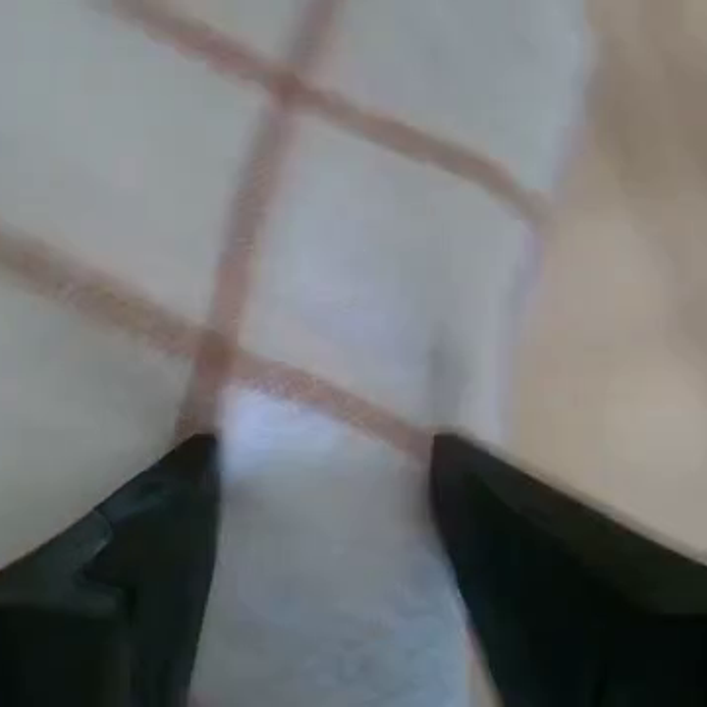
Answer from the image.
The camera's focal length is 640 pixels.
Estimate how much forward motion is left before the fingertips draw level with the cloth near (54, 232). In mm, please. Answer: ~18 millimeters
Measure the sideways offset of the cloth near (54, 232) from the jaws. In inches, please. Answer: left: 1.9 inches
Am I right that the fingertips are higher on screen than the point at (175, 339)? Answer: no
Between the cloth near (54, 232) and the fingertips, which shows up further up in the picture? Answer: the cloth near (54, 232)
